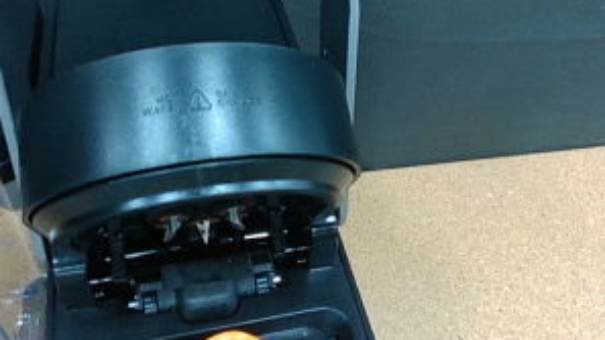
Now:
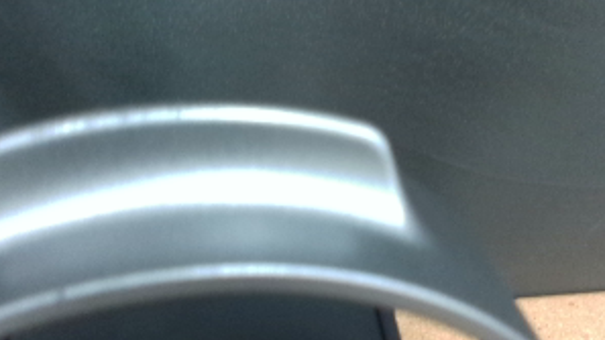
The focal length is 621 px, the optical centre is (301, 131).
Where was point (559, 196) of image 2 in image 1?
[449, 53]
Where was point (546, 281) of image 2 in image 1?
[456, 145]
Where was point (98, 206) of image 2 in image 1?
out of view
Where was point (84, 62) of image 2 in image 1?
out of view
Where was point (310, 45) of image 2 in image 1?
out of view
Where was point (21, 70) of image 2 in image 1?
out of view
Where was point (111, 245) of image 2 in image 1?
out of view
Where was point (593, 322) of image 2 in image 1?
[497, 178]
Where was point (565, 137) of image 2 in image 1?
out of view
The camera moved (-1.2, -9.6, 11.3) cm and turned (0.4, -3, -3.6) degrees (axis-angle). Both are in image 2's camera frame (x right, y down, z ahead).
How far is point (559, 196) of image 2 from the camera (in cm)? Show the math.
Match in image 1: (449, 53)
Lens distortion: small
Without the rotation = (449, 53) rotated by (-0.4, 3, 3.6) degrees = (488, 67)
Shift in y = 67 - 196 = -129 px
Pixels from centre = 67 - 131 = -64 px
Depth = (focal length * move down - pixels from centre * move ahead) / shift = (621 * (-9.6) - (-64) * 11.3) / (-129) = (-5961.6 - (-723.2)) / (-129) = -5238.4 / (-129) = 40.6 cm
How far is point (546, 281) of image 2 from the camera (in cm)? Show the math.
Match in image 1: (456, 145)
Lens distortion: small
Without the rotation = (456, 145) rotated by (-0.4, 3, 3.6) degrees = (490, 160)
Shift in y = 160 - 281 = -121 px
Pixels from centre = 160 - 131 = 29 px
Depth = (focal length * move down - pixels from centre * move ahead) / shift = (621 * (-9.6) - 29 * 11.3) / (-121) = (-5961.6 - 327.7) / (-121) = -6289.3 / (-121) = 52.0 cm
